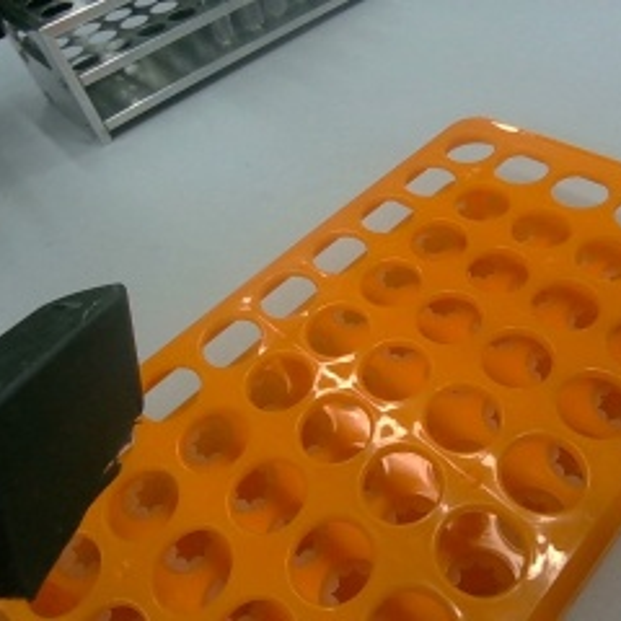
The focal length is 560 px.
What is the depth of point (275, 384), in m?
0.158
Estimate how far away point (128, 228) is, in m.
0.292
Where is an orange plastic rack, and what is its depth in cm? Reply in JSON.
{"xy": [394, 464], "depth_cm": 13.6}
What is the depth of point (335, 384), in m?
0.150
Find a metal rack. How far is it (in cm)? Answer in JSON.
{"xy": [115, 53], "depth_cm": 33.2}
